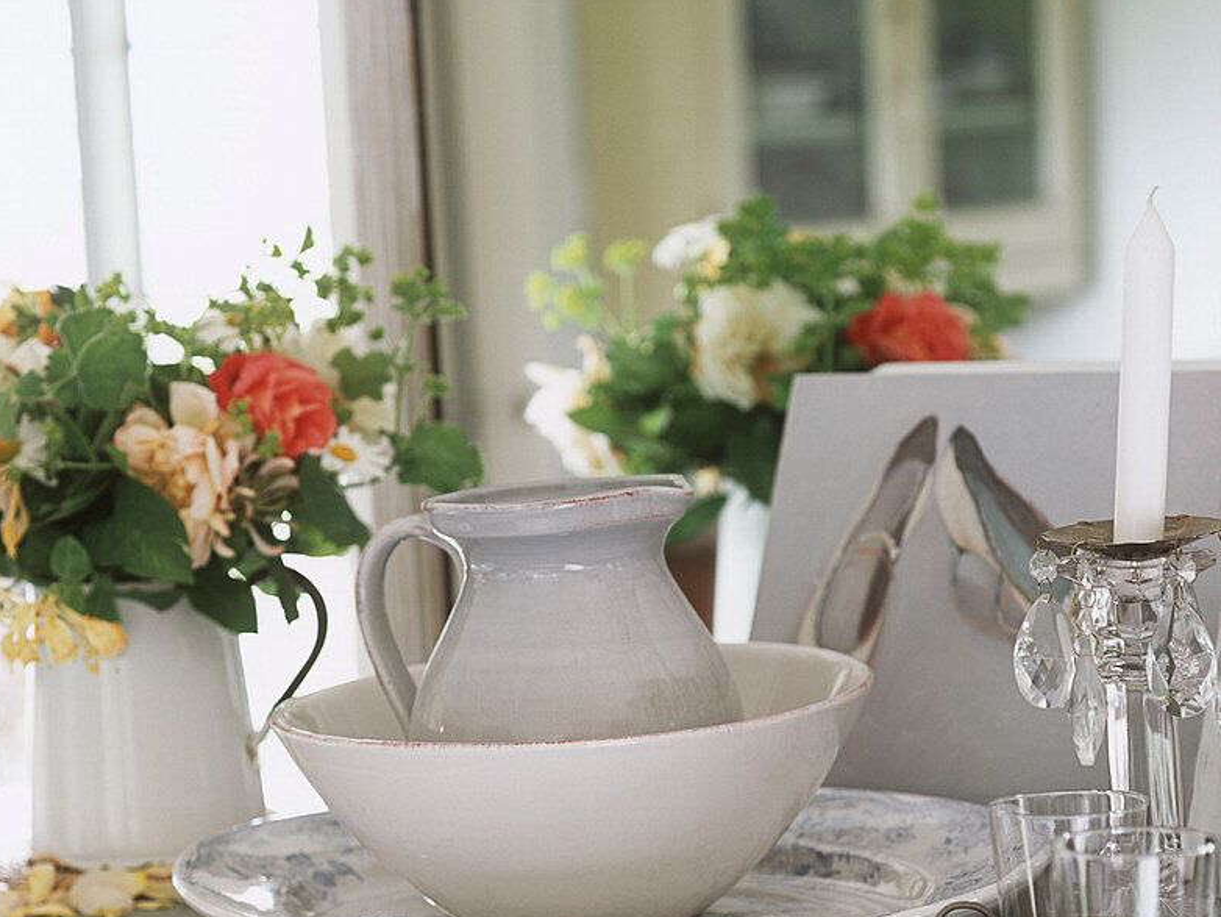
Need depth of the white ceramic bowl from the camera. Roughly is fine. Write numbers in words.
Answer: one hundred thirteen centimetres
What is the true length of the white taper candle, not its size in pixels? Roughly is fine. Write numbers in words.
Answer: fourteen centimetres
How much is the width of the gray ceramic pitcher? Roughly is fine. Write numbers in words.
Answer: fifteen centimetres
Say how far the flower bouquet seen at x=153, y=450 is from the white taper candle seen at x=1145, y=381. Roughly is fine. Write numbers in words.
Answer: fifty-three centimetres
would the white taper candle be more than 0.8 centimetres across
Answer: yes
